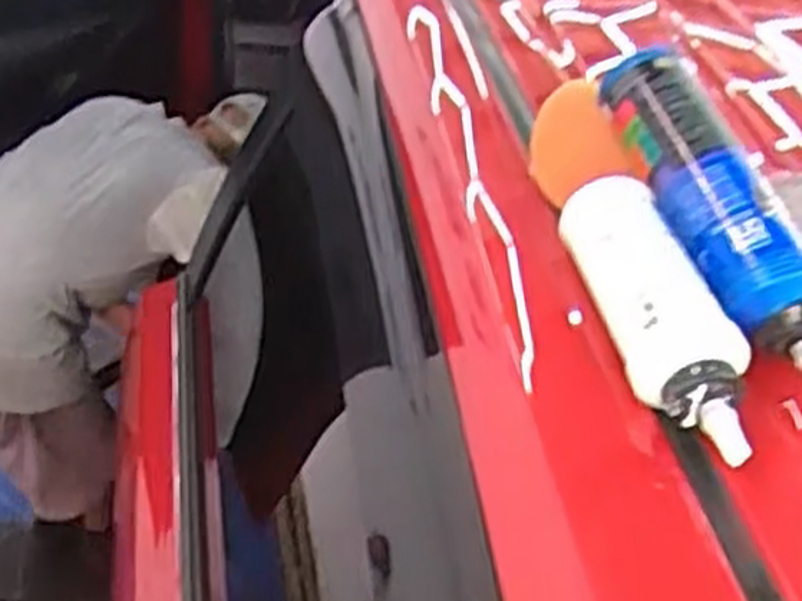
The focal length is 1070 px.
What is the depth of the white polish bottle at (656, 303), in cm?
60.7
